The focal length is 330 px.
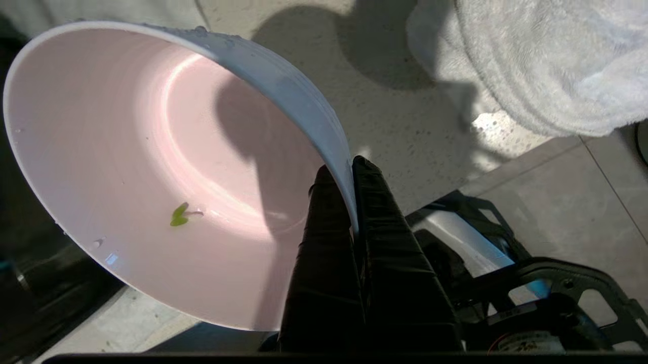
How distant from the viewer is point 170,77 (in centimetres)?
15.0

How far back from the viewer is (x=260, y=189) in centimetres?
17.9

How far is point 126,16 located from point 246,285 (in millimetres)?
271

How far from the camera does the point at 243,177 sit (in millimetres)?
177

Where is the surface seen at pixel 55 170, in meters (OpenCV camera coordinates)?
(-0.113, -0.006, 0.135)

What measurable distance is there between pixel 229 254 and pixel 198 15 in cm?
21.7

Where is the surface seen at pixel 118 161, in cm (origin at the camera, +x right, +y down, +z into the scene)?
(-9.9, -1.1, 15.5)

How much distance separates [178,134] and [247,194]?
0.155 ft

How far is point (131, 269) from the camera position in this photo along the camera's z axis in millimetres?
158

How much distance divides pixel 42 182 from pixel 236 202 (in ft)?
0.276

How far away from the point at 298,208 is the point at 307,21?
0.163m

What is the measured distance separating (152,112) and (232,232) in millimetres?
75

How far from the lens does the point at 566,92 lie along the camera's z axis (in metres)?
0.210

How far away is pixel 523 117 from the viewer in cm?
23.2

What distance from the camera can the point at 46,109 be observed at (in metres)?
0.123

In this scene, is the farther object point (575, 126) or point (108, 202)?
point (575, 126)

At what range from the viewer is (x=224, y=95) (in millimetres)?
157

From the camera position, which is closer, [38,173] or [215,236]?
[38,173]

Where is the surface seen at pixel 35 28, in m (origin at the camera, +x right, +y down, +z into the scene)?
(-0.275, -0.148, 0.309)

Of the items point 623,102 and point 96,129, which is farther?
point 623,102

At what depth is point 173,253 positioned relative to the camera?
0.560ft
